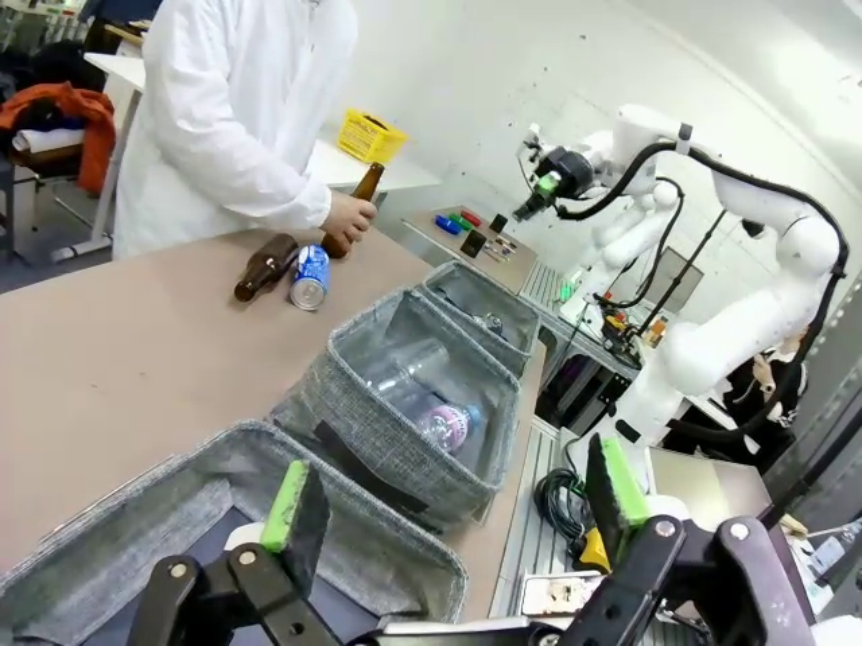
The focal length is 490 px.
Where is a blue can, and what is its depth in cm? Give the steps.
Pixel: (311, 276)
Opposite edges: (294, 274), (329, 282)
Size in the image = sqrt((329 - 294)^2 + (282 - 274)^2) = 36 px
Actual size ≈ 5.2 cm
Depth = focal length * actual size / size in the image = 490 * 5.2 / 36 = 70.8 cm
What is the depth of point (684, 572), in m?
0.086
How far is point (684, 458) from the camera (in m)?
1.103
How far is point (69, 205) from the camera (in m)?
1.868
